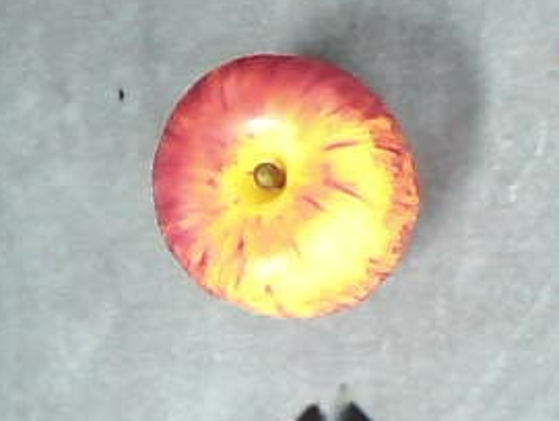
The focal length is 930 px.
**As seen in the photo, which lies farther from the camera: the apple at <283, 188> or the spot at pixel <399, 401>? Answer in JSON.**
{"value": "spot at pixel <399, 401>"}

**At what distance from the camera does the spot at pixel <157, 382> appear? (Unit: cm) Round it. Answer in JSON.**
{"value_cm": 34}

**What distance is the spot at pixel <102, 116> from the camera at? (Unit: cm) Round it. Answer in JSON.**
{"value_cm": 35}

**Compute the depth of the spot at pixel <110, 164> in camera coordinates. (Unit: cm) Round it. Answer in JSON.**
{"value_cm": 35}

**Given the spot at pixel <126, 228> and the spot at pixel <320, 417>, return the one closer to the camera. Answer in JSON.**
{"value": "spot at pixel <320, 417>"}

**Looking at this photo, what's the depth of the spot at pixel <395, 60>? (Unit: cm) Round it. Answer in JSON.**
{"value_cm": 30}

